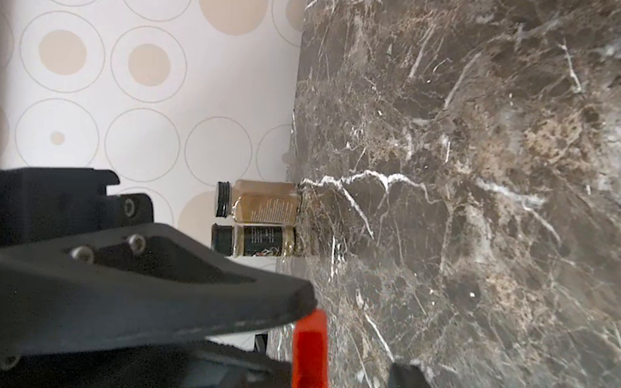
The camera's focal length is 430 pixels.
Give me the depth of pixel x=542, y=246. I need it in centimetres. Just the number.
20.1
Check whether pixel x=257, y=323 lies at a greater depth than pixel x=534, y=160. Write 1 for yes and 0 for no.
0
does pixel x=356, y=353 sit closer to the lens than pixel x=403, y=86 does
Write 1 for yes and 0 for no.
0
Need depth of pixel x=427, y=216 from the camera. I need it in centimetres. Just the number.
29.0
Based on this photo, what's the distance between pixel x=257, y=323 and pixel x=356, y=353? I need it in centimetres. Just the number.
30.0
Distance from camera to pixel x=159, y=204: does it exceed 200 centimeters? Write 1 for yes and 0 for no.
0
